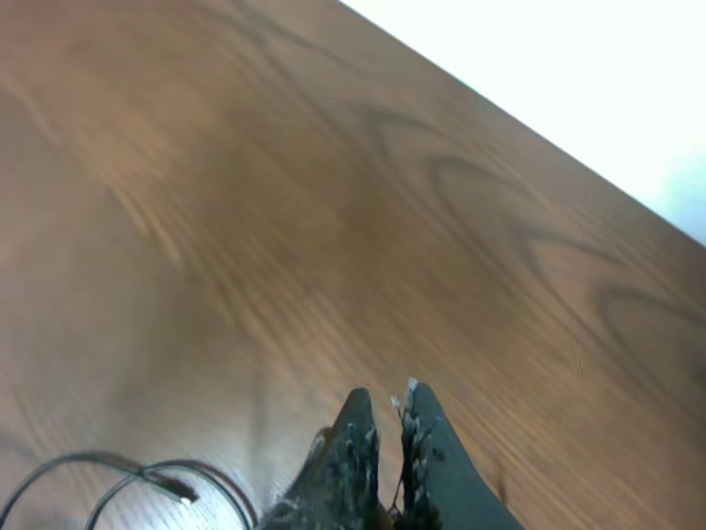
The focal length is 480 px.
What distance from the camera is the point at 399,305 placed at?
1.420 ft

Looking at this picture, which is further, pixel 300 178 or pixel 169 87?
pixel 169 87

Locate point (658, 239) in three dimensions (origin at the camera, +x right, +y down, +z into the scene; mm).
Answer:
(288, -24, 432)

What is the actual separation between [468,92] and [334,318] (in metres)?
0.289

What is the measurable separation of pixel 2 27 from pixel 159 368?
1.655 ft

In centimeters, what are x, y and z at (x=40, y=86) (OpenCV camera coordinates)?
(-36.3, -20.9, 57.1)

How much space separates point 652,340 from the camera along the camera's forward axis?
39.9cm

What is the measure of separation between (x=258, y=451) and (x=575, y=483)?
256 mm

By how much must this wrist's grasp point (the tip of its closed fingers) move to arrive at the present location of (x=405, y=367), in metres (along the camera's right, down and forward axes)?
(0.040, 0.054, 0.317)

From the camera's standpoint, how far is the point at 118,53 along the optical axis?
0.580 meters

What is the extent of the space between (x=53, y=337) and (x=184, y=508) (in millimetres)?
201

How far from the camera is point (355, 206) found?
18.66 inches

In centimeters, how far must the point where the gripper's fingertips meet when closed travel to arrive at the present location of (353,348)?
33.0

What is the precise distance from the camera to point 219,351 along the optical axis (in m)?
0.433

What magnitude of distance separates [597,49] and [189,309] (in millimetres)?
418

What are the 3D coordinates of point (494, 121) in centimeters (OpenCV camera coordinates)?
(15.1, -15.2, 49.7)

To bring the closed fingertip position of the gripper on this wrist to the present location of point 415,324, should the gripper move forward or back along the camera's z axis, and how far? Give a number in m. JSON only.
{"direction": "forward", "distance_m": 0.330}

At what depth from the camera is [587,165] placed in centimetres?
46.6

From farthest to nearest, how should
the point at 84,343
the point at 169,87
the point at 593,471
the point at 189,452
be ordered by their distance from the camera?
the point at 169,87
the point at 84,343
the point at 189,452
the point at 593,471

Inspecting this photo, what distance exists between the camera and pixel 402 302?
43.3 centimetres

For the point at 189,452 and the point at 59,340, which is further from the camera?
the point at 59,340

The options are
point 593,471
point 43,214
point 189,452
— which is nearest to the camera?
point 593,471

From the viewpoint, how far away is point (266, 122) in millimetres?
523

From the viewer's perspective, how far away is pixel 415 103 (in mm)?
515

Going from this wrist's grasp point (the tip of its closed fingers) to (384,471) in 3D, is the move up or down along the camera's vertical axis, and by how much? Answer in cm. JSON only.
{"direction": "down", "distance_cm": 13.2}

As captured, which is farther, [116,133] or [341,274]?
[116,133]

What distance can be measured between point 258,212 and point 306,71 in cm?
18.4
